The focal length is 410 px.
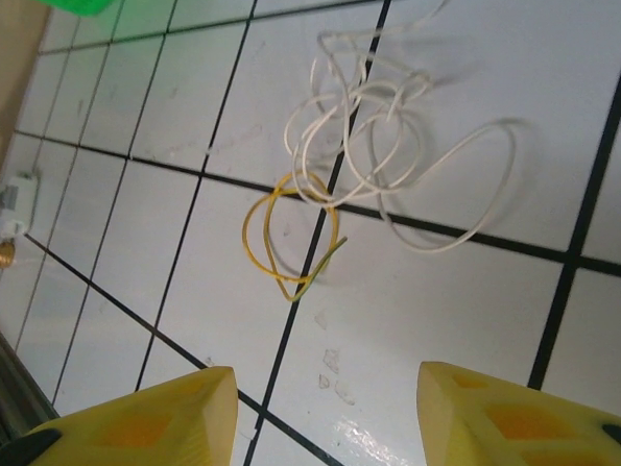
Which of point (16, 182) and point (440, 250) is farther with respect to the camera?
point (16, 182)

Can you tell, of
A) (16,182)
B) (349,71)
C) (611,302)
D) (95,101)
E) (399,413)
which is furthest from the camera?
(16,182)

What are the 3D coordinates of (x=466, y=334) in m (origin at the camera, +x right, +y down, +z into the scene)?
(0.053, 0.035, 0.140)

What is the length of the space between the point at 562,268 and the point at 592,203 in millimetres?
22

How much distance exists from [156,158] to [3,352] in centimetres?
26.9

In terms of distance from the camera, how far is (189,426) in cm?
6.6

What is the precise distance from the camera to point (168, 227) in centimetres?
26.3

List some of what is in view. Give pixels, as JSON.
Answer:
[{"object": "white wire", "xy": [400, 157]}]

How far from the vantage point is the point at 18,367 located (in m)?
0.366

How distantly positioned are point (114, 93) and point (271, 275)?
0.266 metres

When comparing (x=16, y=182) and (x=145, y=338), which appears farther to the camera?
(x=16, y=182)

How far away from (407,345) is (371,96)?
0.343 ft

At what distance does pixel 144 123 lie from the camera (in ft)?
1.014

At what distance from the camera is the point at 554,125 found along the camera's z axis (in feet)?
0.444

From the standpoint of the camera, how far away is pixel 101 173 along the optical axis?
1.109 ft

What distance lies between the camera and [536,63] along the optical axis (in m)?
0.143

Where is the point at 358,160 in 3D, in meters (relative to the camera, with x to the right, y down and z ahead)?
(0.021, -0.032, 0.182)

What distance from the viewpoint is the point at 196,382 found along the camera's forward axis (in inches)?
3.25
